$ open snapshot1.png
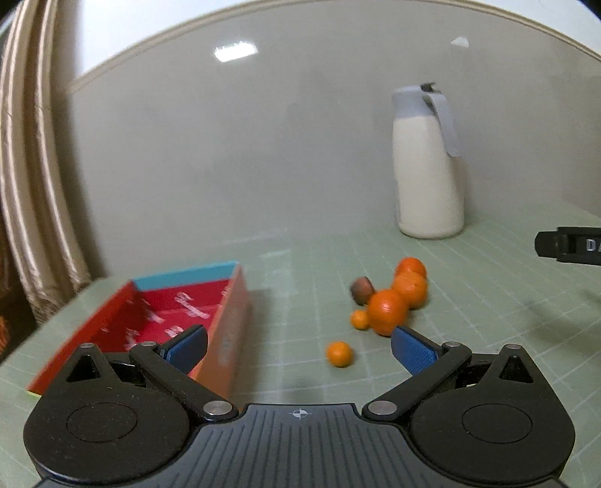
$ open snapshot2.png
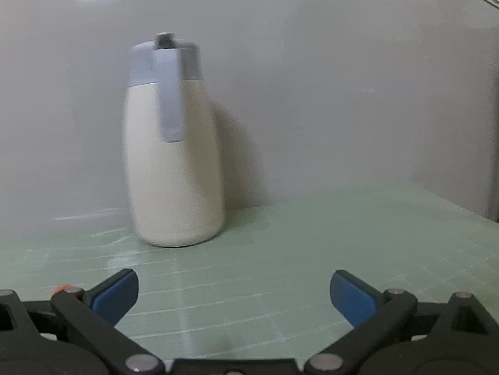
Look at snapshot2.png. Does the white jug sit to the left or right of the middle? left
